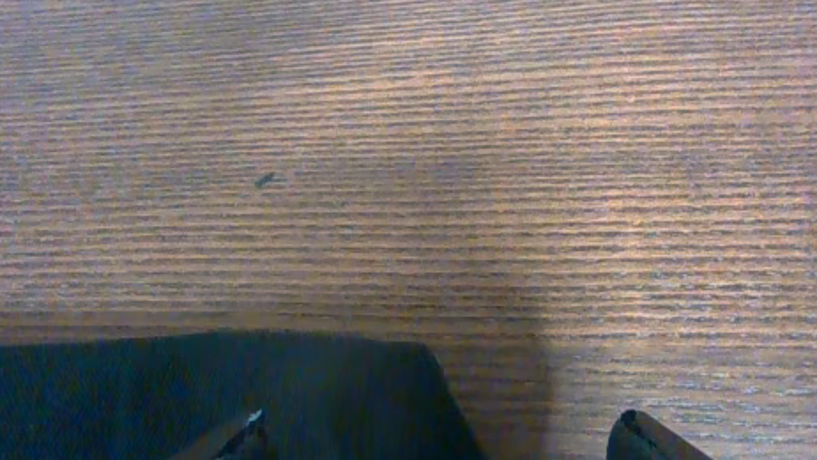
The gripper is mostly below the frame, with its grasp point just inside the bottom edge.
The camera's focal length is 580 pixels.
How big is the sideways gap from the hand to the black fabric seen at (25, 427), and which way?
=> Looks like 3.4 in to the left.
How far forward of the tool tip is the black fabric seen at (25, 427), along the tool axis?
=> Around 0.8 in to go.
